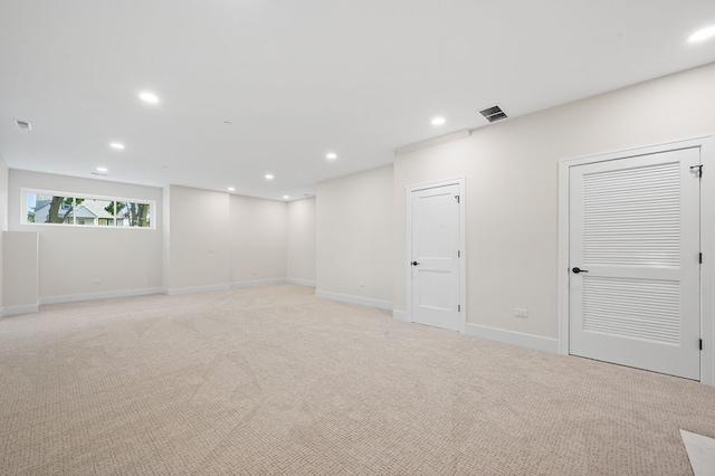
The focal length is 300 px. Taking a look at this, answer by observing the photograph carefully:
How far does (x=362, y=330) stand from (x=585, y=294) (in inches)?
112

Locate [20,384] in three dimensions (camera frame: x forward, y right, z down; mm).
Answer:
(2707, -3050, 1330)

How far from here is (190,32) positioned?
7.53 feet

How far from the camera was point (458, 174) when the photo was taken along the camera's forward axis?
4.38 metres

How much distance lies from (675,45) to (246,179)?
7079mm

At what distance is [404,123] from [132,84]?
3.08 metres

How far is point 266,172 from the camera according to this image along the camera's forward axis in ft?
21.6

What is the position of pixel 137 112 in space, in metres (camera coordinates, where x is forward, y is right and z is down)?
(3.61, -2.65, -1.52)

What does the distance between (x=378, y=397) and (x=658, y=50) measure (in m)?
3.78

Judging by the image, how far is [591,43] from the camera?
95.7 inches

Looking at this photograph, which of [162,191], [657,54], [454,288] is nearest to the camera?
[657,54]

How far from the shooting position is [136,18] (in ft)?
7.06

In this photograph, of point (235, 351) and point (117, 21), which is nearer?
point (117, 21)

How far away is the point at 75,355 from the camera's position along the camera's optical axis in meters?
3.43

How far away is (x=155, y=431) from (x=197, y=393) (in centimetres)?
53

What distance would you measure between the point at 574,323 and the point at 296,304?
486cm

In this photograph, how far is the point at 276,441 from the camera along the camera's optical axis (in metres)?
1.92

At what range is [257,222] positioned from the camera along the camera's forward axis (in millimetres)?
9562

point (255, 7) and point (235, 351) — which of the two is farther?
point (235, 351)

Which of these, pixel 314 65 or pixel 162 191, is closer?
pixel 314 65

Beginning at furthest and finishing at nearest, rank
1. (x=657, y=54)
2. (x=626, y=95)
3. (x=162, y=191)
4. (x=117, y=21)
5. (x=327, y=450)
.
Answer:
(x=162, y=191) → (x=626, y=95) → (x=657, y=54) → (x=117, y=21) → (x=327, y=450)

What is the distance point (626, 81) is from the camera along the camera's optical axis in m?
2.99

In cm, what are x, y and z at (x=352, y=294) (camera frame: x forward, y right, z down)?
(668, -11, 126)
